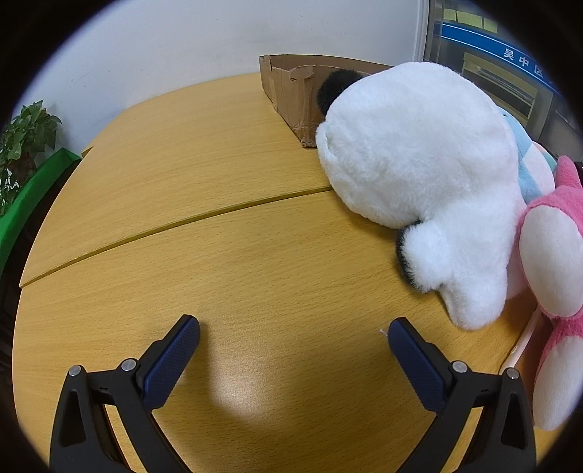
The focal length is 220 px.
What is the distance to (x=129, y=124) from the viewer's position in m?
0.403

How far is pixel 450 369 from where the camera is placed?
62 mm

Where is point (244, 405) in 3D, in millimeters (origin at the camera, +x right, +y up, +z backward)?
(-27, -85, -103)

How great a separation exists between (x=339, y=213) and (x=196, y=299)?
0.131 meters

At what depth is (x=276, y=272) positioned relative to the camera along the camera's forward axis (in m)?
0.153

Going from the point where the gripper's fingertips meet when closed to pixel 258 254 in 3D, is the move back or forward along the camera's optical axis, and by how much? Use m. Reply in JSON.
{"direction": "forward", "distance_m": 0.031}

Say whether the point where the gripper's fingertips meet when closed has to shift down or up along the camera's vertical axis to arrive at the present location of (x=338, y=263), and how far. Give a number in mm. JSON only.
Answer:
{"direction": "up", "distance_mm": 28}

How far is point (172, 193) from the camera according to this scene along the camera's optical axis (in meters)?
0.203

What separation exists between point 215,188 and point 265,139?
0.114 metres

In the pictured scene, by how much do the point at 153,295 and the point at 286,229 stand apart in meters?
0.114

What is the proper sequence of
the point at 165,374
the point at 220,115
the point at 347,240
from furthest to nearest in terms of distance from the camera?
the point at 220,115
the point at 347,240
the point at 165,374

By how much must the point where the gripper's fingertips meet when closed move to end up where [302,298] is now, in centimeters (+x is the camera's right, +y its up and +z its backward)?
(0.7, 0.6, -1.1)

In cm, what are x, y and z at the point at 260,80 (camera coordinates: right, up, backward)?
(-9.9, 53.9, -54.8)

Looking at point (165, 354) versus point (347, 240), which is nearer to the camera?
point (165, 354)

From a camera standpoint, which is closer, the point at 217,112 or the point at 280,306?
the point at 280,306

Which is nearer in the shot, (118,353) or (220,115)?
(118,353)

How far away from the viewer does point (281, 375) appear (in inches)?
4.49

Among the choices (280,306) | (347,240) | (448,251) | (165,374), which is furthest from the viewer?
(347,240)

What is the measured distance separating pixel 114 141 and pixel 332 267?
0.535m

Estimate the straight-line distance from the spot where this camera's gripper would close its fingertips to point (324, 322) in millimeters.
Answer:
21

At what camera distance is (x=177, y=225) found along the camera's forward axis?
0.593 feet

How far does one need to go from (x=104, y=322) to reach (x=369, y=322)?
19.4 cm

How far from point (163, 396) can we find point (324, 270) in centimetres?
12.4

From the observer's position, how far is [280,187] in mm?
203

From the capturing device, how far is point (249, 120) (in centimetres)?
31.4

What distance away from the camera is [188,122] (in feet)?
1.095

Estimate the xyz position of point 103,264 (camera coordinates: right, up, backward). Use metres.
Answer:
(-0.174, -0.010, -0.153)
